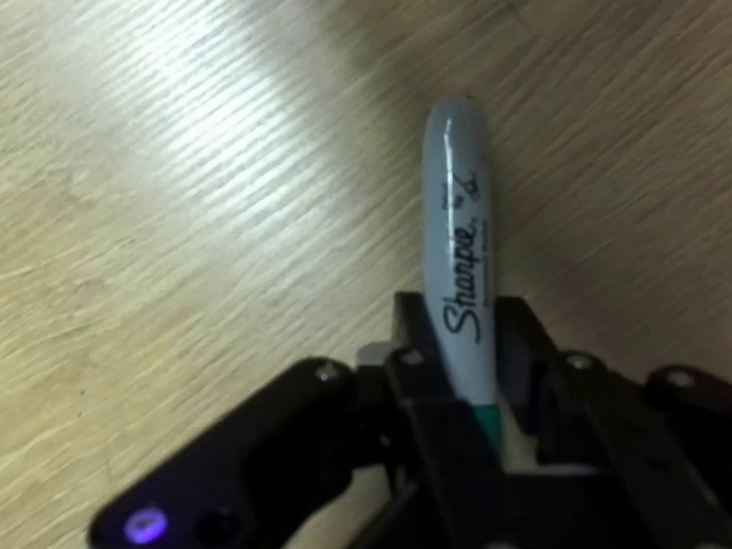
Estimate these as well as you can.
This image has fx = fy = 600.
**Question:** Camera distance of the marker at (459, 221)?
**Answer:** 162 mm

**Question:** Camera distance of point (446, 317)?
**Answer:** 156 mm

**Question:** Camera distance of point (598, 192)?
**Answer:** 198 mm

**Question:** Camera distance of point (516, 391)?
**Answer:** 152 mm

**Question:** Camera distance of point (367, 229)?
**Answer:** 197 mm

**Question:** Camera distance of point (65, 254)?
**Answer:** 195 mm

